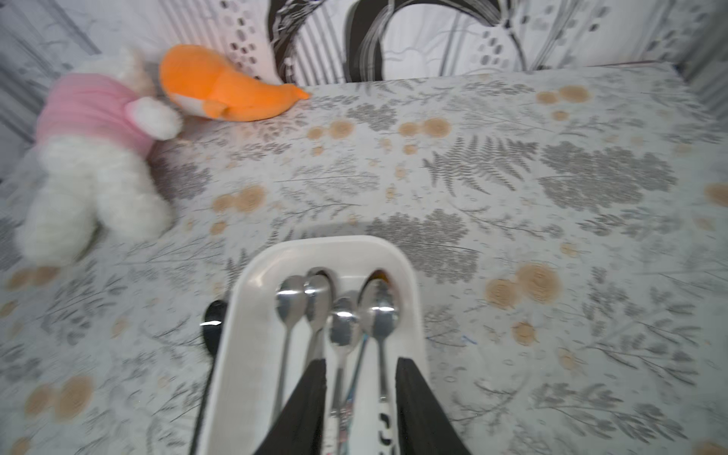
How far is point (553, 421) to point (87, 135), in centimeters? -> About 56.7 cm.
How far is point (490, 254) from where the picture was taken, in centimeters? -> About 28.2 cm.
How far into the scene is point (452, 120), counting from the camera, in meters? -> About 0.382 m.
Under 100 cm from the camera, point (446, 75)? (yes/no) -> Yes.
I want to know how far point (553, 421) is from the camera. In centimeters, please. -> About 21.1 cm.
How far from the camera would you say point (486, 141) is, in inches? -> About 14.1 in.
